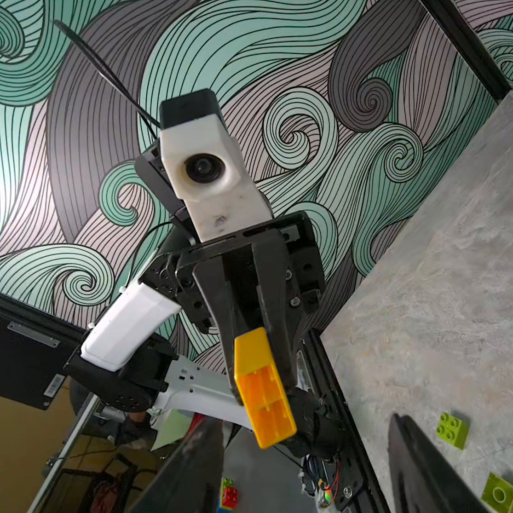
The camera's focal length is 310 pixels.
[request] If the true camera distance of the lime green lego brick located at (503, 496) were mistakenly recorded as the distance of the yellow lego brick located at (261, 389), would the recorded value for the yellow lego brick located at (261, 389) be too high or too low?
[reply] Too high.
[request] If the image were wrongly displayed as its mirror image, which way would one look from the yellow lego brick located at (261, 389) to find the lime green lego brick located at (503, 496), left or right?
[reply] Left.
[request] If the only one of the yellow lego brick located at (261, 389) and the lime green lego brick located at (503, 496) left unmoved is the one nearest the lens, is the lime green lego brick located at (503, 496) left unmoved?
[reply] No.
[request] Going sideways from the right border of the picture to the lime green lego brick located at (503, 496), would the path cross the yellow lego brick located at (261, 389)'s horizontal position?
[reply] No.
